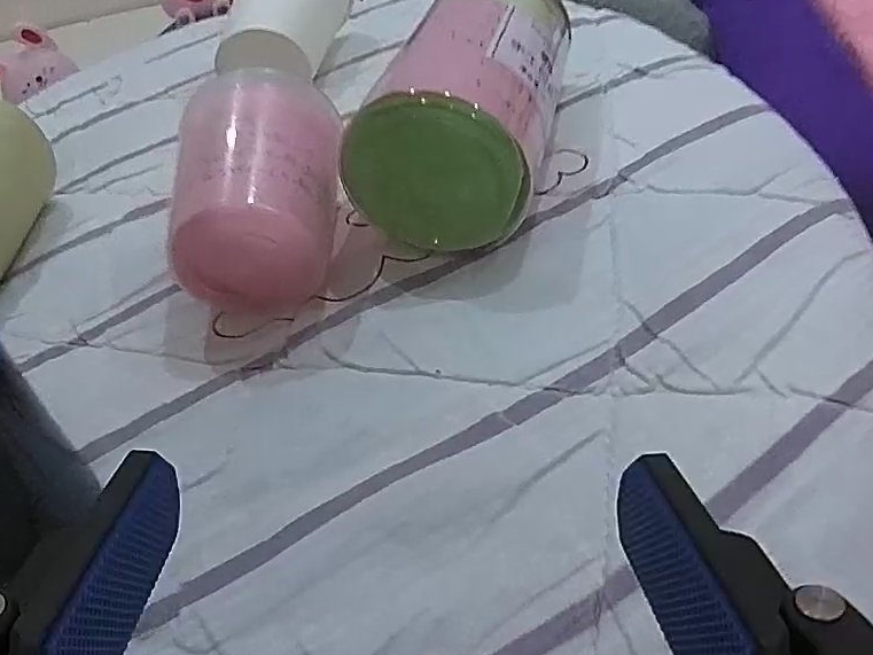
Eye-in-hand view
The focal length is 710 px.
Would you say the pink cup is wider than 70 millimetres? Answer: no
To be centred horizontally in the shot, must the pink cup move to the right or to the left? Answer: right
